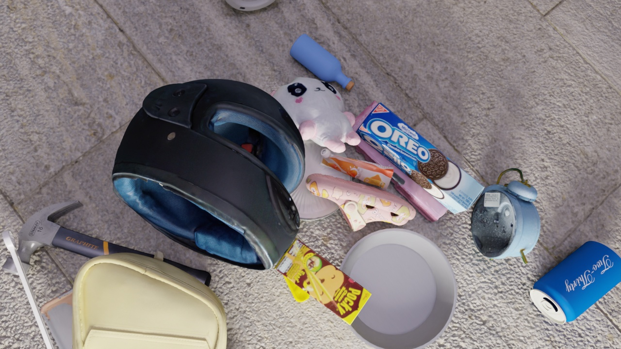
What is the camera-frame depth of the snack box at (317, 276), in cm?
71.0
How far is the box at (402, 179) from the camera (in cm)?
80.2
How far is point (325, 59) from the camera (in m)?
0.795
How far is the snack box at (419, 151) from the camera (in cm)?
75.5
